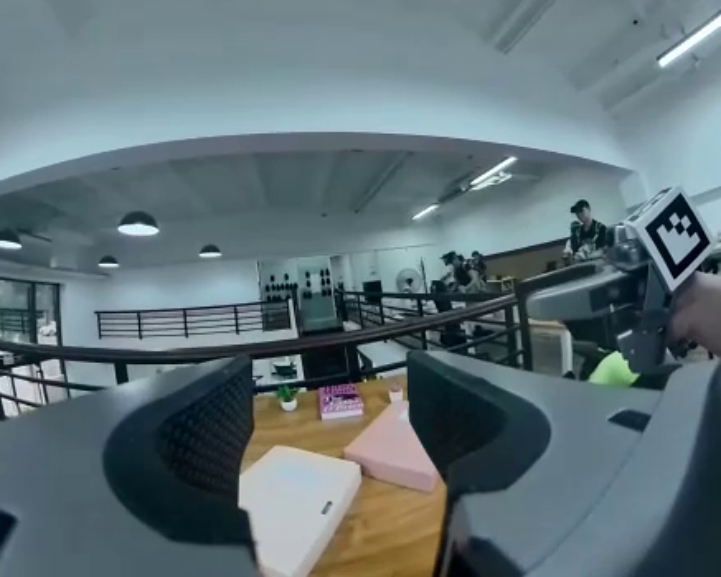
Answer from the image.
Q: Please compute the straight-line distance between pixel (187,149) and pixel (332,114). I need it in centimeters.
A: 91 cm.
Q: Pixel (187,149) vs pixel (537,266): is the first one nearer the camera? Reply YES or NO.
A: YES.
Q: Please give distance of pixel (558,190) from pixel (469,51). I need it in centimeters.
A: 380 cm.
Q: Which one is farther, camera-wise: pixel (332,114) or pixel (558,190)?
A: Pixel (558,190).
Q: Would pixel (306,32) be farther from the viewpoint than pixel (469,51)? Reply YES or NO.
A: NO.
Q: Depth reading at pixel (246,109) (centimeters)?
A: 110 cm.
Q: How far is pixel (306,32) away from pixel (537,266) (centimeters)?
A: 563 cm.
